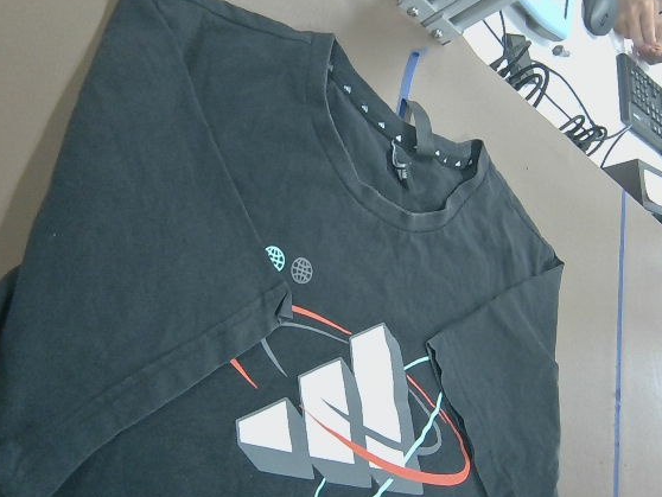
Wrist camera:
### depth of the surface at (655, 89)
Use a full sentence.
In this image, the depth of the surface at (655, 89) is roughly 1.094 metres.

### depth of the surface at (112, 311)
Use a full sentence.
In this image, the depth of the surface at (112, 311) is roughly 0.286 metres.

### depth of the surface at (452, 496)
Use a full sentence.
In this image, the depth of the surface at (452, 496) is roughly 0.429 metres.

